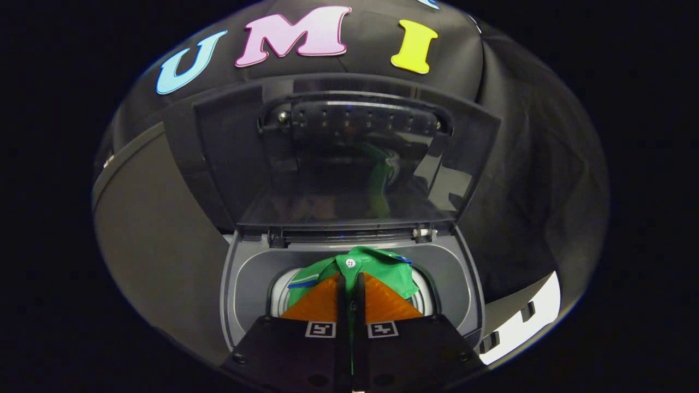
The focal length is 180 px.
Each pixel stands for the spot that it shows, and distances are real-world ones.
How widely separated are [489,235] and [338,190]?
2.445 ft

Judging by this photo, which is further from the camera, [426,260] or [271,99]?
[426,260]

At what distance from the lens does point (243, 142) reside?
16.2cm

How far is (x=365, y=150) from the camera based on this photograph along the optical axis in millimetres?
191

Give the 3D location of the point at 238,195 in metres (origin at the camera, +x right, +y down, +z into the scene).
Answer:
(-0.154, -0.014, 0.206)

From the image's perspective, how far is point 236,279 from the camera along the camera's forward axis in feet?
0.585

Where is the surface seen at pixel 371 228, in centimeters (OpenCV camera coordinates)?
(2.9, 4.5, 27.5)

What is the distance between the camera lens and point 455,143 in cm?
18.5

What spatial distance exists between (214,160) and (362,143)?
0.597 ft

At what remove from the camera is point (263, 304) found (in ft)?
0.691

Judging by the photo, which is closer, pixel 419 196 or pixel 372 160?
pixel 372 160

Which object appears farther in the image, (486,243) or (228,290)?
(486,243)

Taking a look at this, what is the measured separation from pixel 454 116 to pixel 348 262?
21.1cm

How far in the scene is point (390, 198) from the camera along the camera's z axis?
0.246 metres

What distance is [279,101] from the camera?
138 millimetres

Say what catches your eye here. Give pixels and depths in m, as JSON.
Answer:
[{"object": "raised lid", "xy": [349, 164], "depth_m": 0.202}, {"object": "grey top-loading washing machine", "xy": [248, 273], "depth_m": 0.205}]

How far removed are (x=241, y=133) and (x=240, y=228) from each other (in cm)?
16.7

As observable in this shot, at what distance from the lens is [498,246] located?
0.562m
